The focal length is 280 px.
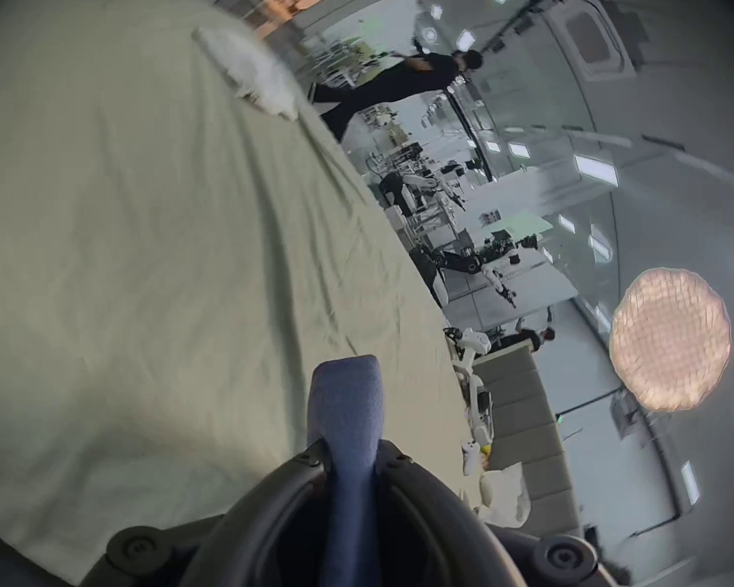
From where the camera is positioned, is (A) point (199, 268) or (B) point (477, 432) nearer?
(A) point (199, 268)

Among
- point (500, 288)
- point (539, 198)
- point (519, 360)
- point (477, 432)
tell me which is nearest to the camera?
point (477, 432)

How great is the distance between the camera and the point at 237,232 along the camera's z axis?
11.71 inches

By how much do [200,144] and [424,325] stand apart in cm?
80.9

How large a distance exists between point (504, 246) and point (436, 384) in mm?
2431

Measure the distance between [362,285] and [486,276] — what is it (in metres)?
2.555

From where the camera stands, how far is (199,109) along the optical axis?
11.95 inches

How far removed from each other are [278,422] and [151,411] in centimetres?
12.6

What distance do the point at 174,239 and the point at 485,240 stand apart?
332.4 centimetres

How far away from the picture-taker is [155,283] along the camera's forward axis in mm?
184

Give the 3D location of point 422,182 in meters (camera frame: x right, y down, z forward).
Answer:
(0.825, -1.669, 3.932)

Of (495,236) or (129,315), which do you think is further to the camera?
(495,236)

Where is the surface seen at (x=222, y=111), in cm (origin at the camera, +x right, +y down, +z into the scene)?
(-22.6, -30.2, 35.0)

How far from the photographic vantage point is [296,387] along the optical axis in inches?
11.24

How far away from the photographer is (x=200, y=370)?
0.636ft

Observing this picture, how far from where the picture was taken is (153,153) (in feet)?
0.705

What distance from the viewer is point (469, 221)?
583.7 cm

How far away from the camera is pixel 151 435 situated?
13.3 cm

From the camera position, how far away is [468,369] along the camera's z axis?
3.531ft

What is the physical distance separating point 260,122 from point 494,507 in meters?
1.279

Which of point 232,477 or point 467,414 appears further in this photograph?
point 467,414

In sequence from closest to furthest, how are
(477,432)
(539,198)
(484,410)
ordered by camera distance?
1. (477,432)
2. (484,410)
3. (539,198)

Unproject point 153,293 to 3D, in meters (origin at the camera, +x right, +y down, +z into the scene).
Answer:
(-0.170, -0.005, 0.180)
